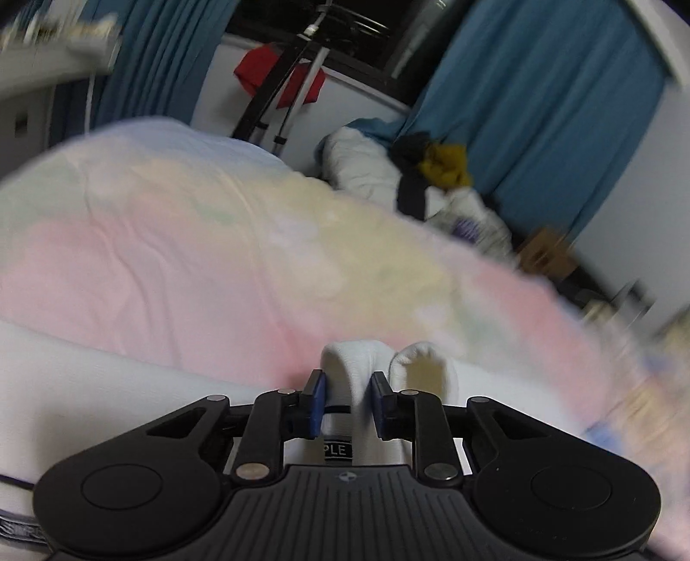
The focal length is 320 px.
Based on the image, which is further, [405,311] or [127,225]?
[405,311]

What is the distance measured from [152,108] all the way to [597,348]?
6.936 ft

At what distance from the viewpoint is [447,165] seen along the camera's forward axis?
1225 millimetres

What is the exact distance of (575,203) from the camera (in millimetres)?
1698

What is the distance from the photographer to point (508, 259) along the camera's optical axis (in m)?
1.275

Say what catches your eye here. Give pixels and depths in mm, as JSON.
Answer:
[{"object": "pastel duvet", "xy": [173, 259], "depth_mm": 233}, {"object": "cardboard box", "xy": [548, 255], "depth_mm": 1562}]

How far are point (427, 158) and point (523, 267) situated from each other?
0.889 m

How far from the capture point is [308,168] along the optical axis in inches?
61.98

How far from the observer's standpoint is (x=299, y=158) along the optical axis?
60.72 inches

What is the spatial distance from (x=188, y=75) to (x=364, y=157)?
104.6 centimetres

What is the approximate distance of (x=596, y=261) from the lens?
1.627 metres

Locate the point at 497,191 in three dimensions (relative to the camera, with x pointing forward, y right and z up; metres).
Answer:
(1.658, 0.849, 0.635)

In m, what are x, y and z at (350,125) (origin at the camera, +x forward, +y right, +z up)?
(1.358, -0.002, 0.821)

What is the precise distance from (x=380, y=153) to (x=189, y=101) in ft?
3.367

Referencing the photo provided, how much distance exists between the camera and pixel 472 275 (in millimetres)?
534

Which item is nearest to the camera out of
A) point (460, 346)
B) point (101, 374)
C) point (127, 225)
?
point (101, 374)

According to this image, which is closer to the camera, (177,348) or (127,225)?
(177,348)

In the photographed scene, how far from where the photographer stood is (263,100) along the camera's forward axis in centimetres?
73.8
